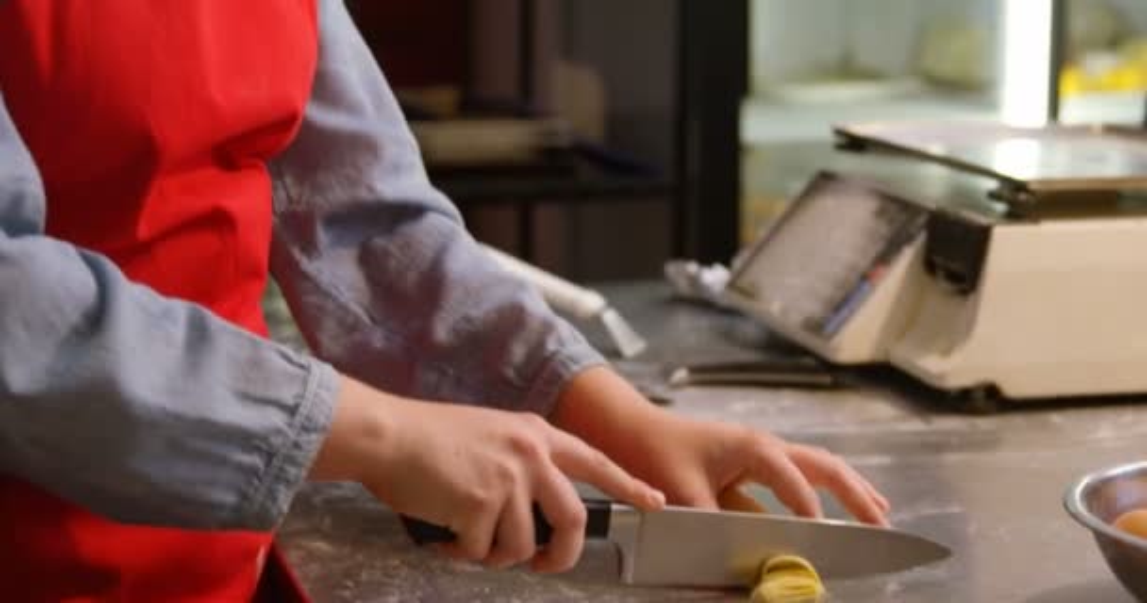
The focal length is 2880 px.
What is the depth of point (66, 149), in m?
1.598
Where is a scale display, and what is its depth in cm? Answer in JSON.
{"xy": [827, 253], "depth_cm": 233.0}
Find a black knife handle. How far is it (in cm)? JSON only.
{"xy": [540, 526], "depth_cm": 160.8}
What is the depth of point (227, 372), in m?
1.494
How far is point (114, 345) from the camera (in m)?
1.464
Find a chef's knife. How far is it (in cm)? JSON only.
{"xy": [729, 543], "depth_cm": 170.8}
